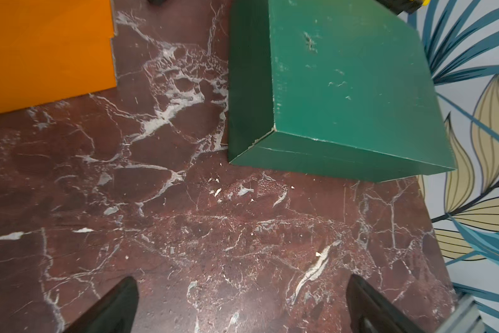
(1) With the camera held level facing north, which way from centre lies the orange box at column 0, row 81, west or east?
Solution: West.
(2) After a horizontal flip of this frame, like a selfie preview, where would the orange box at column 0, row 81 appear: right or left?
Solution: Right.
